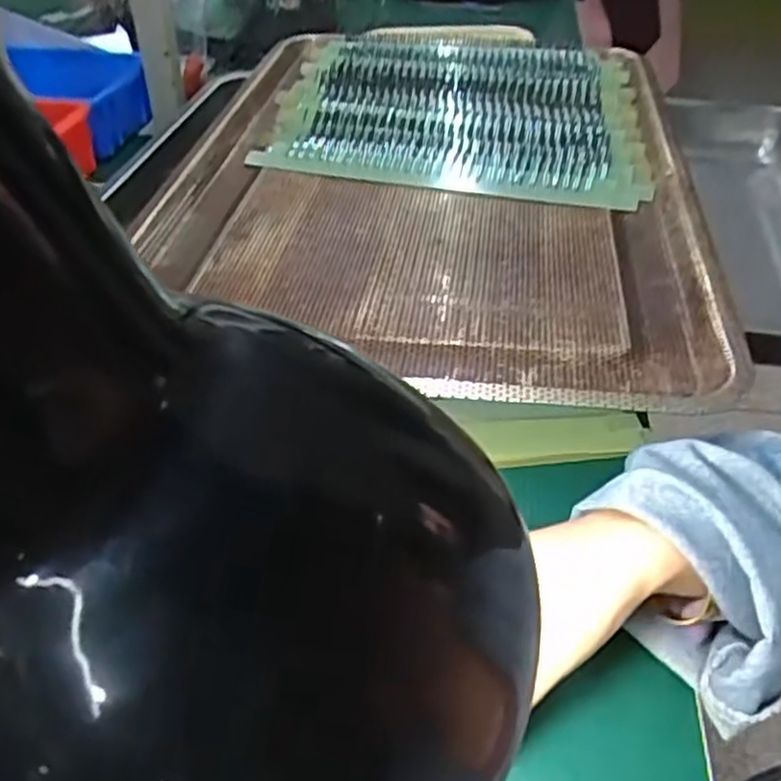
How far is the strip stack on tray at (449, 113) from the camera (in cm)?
71.9
